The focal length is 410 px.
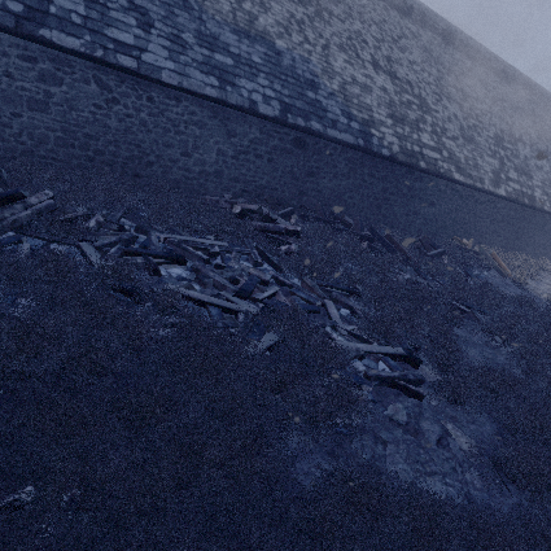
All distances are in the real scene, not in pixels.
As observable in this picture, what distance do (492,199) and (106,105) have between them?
637 inches

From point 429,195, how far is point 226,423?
1523 centimetres

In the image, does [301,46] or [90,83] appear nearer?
[90,83]

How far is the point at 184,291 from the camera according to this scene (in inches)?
276

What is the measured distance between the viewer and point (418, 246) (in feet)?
48.3

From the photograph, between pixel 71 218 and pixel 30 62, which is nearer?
pixel 71 218

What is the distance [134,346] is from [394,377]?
12.9ft

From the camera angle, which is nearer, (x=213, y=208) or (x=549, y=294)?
(x=213, y=208)

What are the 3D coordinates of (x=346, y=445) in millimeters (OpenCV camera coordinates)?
(879, 2093, 4841)

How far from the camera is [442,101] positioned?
60.9ft

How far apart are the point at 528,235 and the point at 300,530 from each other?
75.7 feet

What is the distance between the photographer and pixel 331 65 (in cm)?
1463

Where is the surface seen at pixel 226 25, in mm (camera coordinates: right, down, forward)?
(-1311, -6860, 12512)

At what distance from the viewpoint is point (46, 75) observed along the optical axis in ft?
32.5

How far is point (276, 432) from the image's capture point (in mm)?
4779

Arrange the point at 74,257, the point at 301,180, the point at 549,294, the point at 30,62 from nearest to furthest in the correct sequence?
the point at 74,257 < the point at 30,62 < the point at 301,180 < the point at 549,294

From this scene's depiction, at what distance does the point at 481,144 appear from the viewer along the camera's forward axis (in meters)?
19.3

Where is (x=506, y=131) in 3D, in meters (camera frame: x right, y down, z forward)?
(11.82, -7.24, 21.33)

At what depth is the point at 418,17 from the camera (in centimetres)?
1997

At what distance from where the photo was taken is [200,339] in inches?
210

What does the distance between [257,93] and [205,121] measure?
5.73 feet

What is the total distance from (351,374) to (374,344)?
4.58 ft

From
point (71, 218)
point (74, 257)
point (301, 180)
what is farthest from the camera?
point (301, 180)
